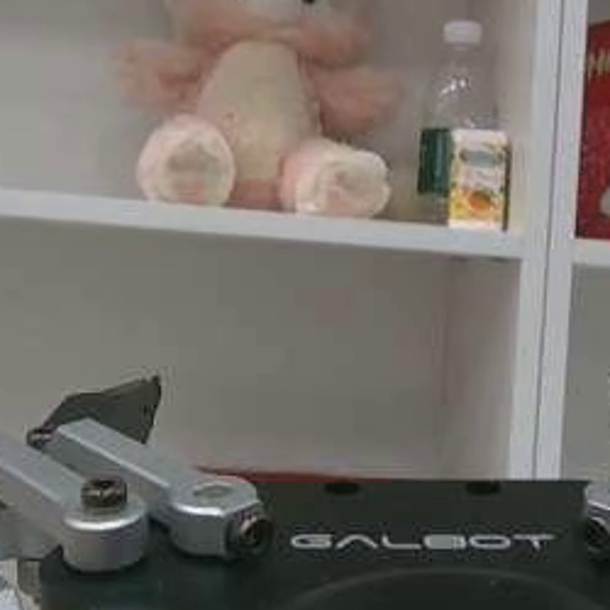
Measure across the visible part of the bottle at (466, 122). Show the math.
Real span ≈ 5.7 cm
Endpoints: (425, 118), (493, 126)
Apparent span = √((493 − 425)² + (126 − 118)²) = 68 px
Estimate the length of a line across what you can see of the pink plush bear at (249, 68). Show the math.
Real span ≈ 23.5 cm
Endpoints: (122, 58), (397, 81)
Apparent span = √((397 − 122)² + (81 − 58)²) = 276 px
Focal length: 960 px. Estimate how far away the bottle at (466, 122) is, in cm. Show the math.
Distance = focal length × real span ÷ apparent span = 960 × 5.7 ÷ 68 = 80.5 cm
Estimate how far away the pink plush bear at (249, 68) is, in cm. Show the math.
Distance = focal length × real span ÷ apparent span = 960 × 23.5 ÷ 276 = 81.7 cm
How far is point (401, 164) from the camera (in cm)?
90.6
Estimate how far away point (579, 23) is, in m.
0.712
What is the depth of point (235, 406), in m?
0.897
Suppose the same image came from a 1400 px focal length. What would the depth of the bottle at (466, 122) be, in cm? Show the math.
Distance = focal length × real span ÷ apparent span = 1400 × 5.7 ÷ 68 = 117.4 cm
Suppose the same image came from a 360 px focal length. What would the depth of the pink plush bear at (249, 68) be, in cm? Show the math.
Distance = focal length × real span ÷ apparent span = 360 × 23.5 ÷ 276 = 30.7 cm
